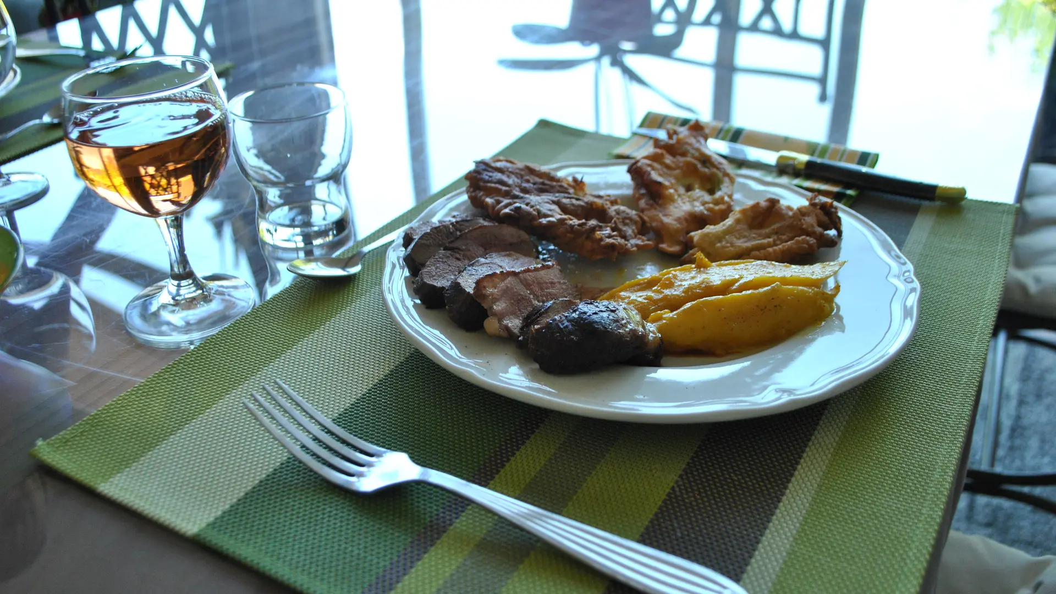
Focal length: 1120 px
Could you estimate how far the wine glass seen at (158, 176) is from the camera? around 0.533 meters
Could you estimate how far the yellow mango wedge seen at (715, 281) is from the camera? around 0.543 meters
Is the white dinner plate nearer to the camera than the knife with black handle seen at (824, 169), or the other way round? the white dinner plate
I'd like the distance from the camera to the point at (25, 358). around 0.547 meters
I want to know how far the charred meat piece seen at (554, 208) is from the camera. around 0.625 meters
